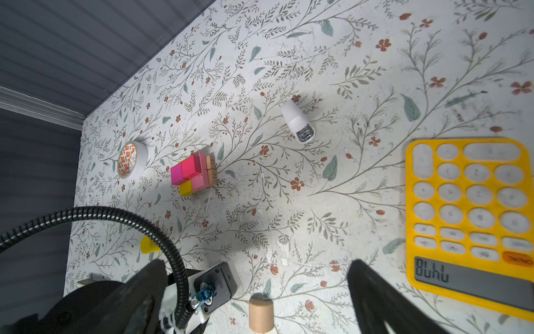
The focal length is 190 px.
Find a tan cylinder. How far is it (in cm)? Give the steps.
Location: (260, 307)
Endpoints: (249, 315), (273, 315)
Apparent size = 273 − 249 = 24 px
Actual size ≈ 3.3 cm
Depth = focal length × actual size / apparent size = 190 × 3.3 / 24 = 26.1 cm
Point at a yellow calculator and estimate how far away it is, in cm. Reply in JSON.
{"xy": [470, 215], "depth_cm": 17.1}
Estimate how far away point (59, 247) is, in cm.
61.0
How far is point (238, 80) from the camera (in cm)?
36.3
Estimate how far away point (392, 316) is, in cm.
6.5
